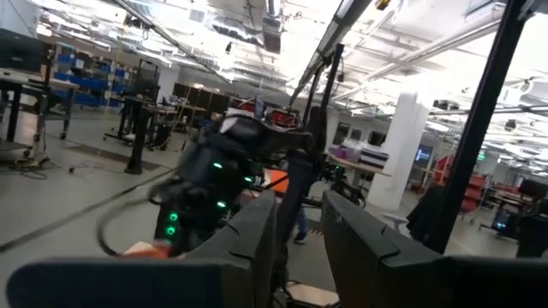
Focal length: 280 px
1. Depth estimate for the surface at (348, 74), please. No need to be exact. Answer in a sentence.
The distance between the lens and the surface at (348, 74) is 18 ft.
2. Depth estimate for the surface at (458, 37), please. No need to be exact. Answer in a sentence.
The distance between the lens and the surface at (458, 37) is 11 ft.
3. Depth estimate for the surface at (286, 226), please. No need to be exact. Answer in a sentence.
The distance between the lens and the surface at (286, 226) is 2 ft.
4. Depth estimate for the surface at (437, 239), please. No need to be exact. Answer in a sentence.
The distance between the lens and the surface at (437, 239) is 2 ft.
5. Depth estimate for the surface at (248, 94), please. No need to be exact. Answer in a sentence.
The distance between the lens and the surface at (248, 94) is 19 ft.
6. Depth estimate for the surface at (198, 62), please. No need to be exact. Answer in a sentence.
The distance between the lens and the surface at (198, 62) is 19 ft.
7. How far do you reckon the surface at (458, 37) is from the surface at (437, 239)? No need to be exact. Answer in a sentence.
distance from the surface at (458, 37) to the surface at (437, 239) is roughly 12 ft
